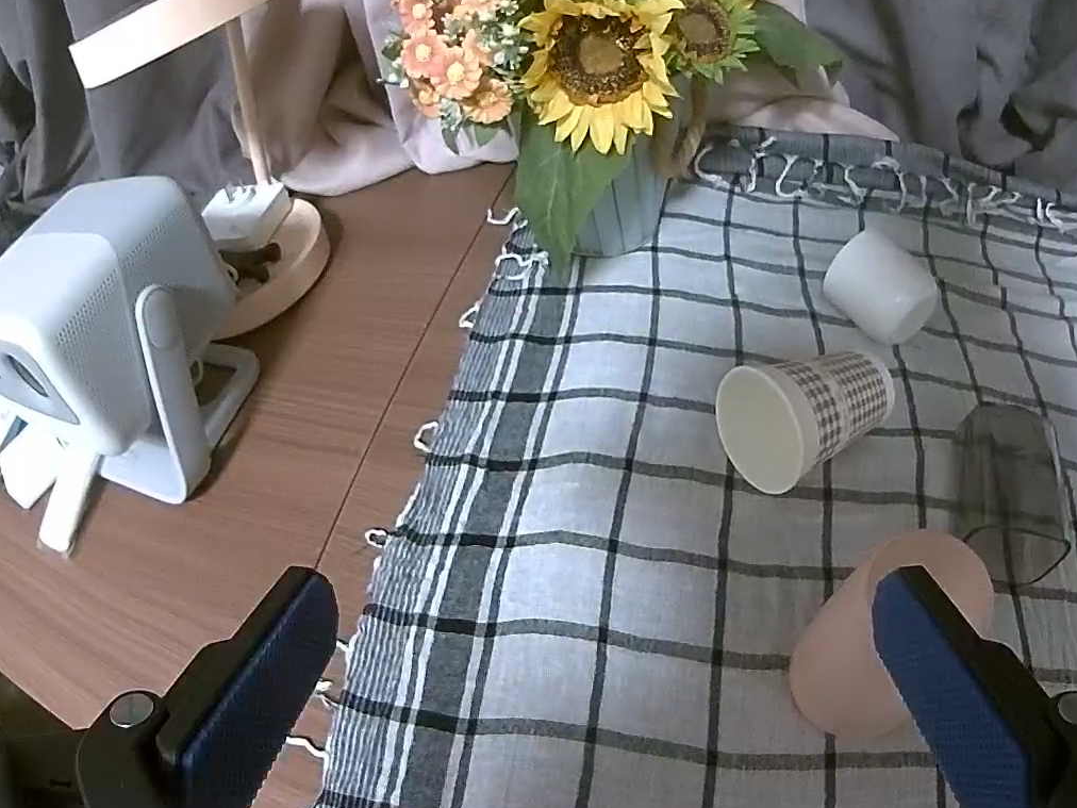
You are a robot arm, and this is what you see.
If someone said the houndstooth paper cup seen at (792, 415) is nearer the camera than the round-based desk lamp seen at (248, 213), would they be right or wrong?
Right.
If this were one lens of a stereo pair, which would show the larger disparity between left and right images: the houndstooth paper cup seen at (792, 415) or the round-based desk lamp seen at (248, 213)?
The houndstooth paper cup.
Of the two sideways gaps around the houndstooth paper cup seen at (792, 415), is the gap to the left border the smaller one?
No.
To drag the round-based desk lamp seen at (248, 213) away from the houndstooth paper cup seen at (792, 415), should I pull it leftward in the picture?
Yes.
